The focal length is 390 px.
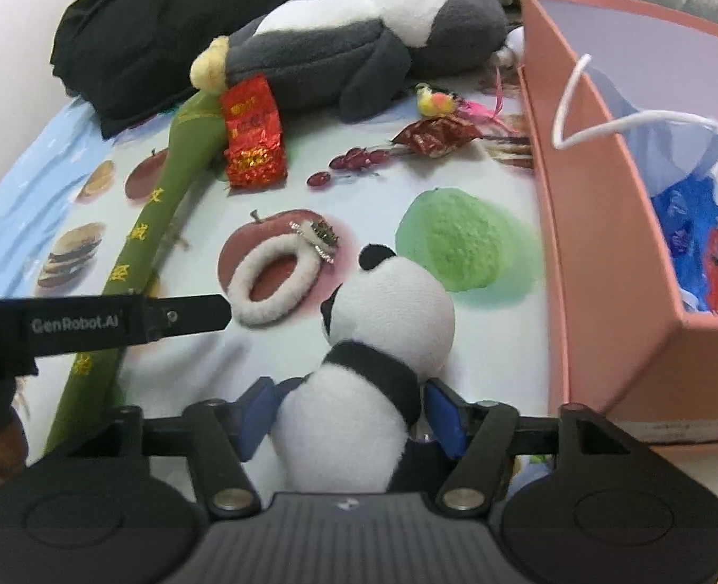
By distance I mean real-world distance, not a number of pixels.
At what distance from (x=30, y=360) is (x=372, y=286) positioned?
11.7 centimetres

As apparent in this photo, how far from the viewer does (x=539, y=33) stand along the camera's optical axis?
0.661 ft

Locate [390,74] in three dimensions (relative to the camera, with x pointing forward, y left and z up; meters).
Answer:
(0.321, -0.030, 0.199)

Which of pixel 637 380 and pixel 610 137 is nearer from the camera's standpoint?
pixel 637 380

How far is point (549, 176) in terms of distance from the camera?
0.686 feet

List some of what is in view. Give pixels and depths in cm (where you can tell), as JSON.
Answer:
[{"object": "ring", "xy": [271, 281]}, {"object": "small panda plush", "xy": [377, 356], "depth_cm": 12.4}, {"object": "pink paper bag", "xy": [602, 260], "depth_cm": 11.2}]

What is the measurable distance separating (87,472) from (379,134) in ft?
1.068

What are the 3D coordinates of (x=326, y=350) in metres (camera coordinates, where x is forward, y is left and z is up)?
(0.211, 0.018, -0.031)

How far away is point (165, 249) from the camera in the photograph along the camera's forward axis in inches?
11.44

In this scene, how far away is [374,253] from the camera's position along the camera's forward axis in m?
0.148

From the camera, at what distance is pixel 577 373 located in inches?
5.20

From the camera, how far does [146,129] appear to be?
442mm

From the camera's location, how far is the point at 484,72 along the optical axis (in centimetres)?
36.2

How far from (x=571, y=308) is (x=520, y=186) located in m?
0.139

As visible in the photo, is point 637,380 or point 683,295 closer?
point 637,380

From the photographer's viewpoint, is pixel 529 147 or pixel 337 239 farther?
pixel 529 147

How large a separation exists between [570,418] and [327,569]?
0.218ft

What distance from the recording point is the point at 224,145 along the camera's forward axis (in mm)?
326
